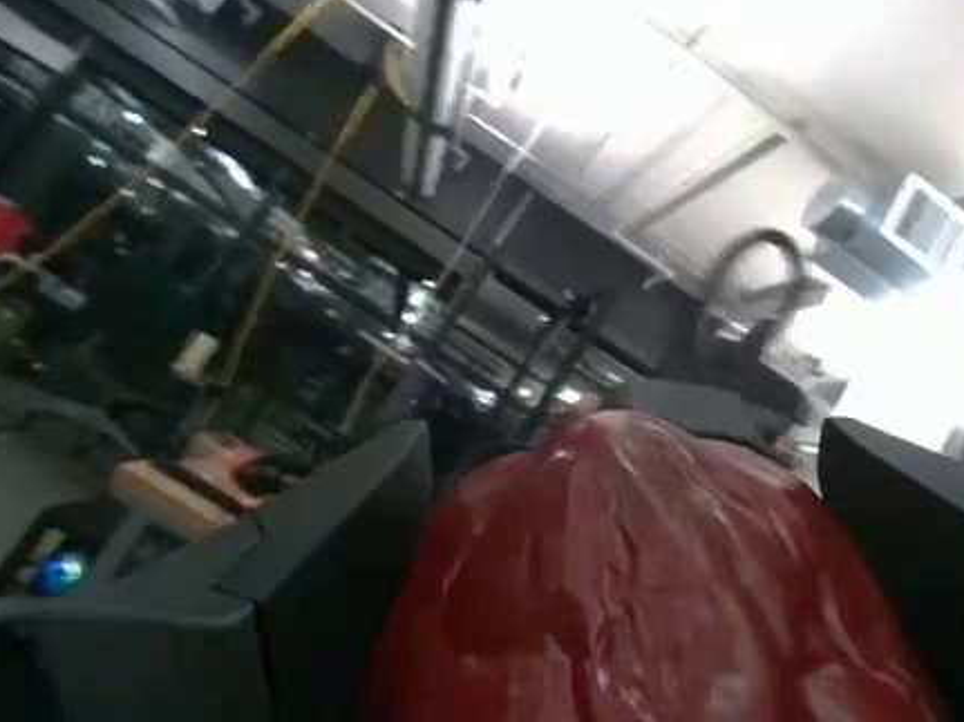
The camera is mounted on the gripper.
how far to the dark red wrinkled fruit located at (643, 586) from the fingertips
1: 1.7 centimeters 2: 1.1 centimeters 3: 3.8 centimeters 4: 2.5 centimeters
3
